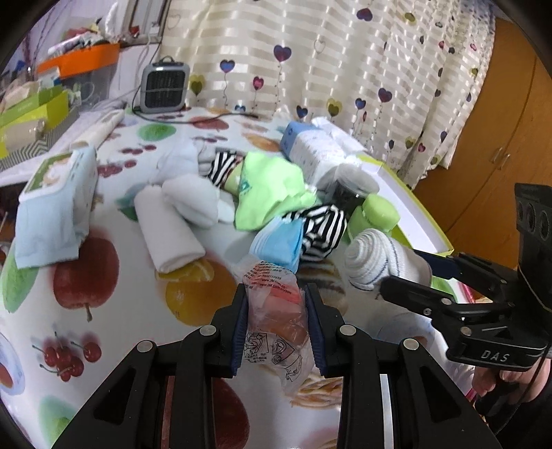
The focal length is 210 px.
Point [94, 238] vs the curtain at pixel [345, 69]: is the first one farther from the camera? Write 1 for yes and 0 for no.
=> 0
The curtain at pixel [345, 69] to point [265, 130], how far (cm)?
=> 45.2 cm or so.
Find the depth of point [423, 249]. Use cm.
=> I'd estimate 31.6 cm.
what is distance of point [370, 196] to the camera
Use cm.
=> Maybe 24.6 cm.
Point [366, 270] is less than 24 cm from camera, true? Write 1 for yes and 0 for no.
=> 1
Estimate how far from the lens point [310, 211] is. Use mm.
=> 229 mm from the camera.
